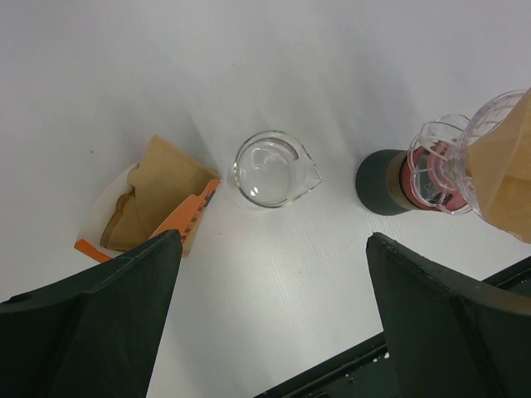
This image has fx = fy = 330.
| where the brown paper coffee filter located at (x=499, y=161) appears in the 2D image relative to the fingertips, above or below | above |
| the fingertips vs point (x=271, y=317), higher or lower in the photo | higher |
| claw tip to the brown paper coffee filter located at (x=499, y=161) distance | 18.1 centimetres |
